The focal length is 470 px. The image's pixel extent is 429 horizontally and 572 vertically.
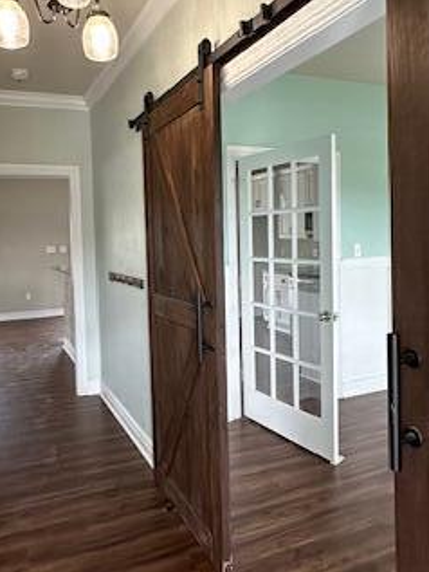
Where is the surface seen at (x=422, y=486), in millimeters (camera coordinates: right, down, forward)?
(458, 443, 1134)

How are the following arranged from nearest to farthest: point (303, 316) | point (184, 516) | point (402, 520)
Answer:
1. point (402, 520)
2. point (184, 516)
3. point (303, 316)

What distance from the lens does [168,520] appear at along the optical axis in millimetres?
2518

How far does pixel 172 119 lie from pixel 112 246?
1.60m

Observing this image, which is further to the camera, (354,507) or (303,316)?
(303,316)

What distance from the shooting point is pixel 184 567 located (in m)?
2.17

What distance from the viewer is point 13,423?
12.3ft

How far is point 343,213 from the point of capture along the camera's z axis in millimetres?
4113

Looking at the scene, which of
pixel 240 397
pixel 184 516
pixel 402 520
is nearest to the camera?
pixel 402 520

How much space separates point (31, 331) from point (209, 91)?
21.6 feet

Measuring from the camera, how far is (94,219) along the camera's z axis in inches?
165

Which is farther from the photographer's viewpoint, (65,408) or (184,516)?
(65,408)

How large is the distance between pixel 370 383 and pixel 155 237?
2638 millimetres

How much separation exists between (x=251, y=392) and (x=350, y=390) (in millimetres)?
1024

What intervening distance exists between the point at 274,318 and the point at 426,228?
2.41 m

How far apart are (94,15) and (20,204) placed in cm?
756

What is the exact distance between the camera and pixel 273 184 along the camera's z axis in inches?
130

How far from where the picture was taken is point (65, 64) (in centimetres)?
323

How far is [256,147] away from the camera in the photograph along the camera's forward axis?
143 inches

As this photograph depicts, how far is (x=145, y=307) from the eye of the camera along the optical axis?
3.05 meters

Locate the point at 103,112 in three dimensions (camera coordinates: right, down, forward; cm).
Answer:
(-93, -145, 372)

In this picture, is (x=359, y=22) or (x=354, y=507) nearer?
(x=359, y=22)

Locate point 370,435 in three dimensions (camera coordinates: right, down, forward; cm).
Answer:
(108, 104, 351)
